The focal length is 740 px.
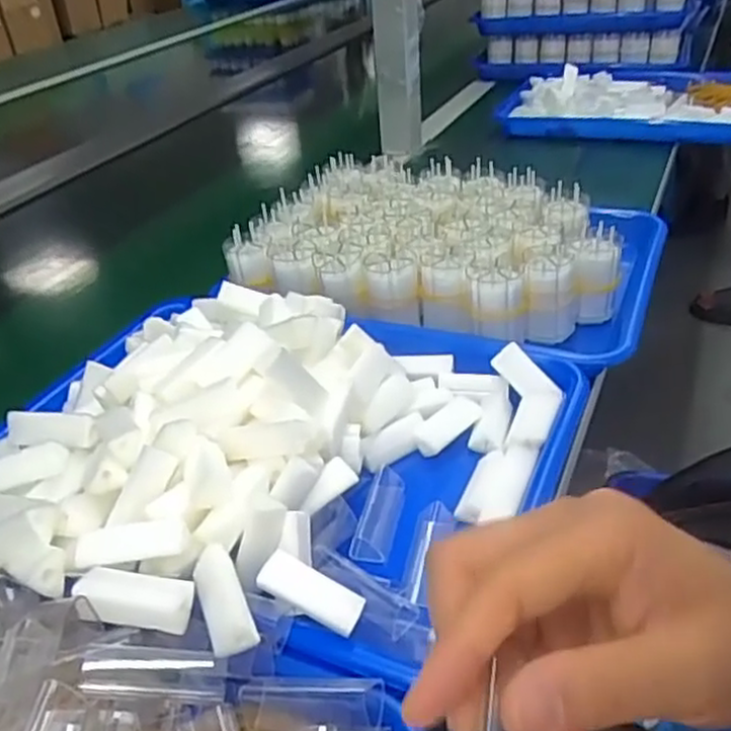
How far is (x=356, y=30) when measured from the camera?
5.505 ft

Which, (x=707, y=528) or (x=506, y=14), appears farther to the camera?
(x=506, y=14)

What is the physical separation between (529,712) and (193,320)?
0.381m

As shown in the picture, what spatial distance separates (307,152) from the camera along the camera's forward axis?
155.1 centimetres

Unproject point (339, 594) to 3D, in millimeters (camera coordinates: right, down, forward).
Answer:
(-11, 98, 316)

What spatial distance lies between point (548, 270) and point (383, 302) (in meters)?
0.120

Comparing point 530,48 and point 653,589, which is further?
point 530,48

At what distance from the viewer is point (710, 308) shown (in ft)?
5.988

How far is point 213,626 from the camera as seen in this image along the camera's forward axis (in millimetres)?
296

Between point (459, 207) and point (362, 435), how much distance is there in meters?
0.259

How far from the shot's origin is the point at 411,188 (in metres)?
0.645

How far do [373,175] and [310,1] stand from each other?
1.820 meters

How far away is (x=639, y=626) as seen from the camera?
209 mm

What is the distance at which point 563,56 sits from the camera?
1.130m

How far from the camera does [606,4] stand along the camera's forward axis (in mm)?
1066

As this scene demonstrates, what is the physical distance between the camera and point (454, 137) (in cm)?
97.1

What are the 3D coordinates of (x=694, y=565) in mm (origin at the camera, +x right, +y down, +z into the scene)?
(94, 57, 212)

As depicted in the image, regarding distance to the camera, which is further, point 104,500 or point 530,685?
point 104,500

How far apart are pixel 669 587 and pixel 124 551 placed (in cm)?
21.6

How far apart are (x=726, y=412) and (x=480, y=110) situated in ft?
4.229

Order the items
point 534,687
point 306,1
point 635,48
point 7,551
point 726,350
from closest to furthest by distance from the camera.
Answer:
point 534,687 < point 7,551 < point 635,48 < point 726,350 < point 306,1

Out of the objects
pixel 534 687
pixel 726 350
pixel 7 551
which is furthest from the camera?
pixel 726 350

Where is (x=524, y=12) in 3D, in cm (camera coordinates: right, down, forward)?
(24.0, -53.1, 111.0)
